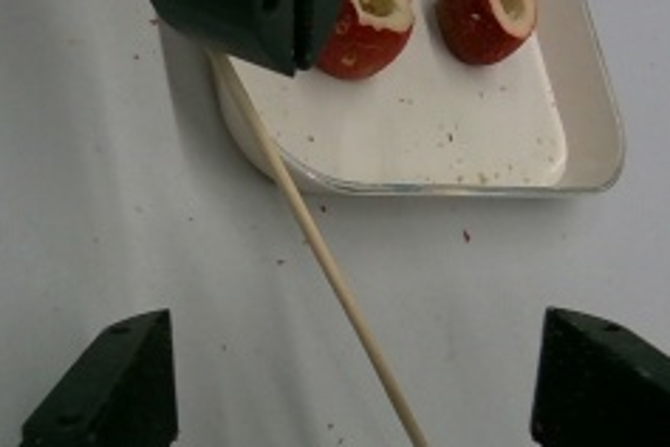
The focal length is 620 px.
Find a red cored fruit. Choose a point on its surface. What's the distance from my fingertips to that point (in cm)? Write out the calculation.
Where the fingertips would meet: at (350, 346), depth ≈ 11.2 cm
Red cored fruit: at (490, 21), depth ≈ 18.1 cm
Ahead = object depth - fingertip depth = 18.1 - 11.2 = 6.9 cm
Right of the fingertips ≈ 4.7 cm
Down from the fingertips ≈ -9.2 cm
Distance = √(ahead² + right² + down²) = √(6.9² + 4.7² + (-9.2)²) = 12.4 cm
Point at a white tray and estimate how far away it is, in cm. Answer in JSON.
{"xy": [445, 128], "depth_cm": 18.7}
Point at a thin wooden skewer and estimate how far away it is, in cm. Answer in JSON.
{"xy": [255, 123], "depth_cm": 13.1}
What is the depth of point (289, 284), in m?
0.150
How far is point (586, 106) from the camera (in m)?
0.215
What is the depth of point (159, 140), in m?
0.141
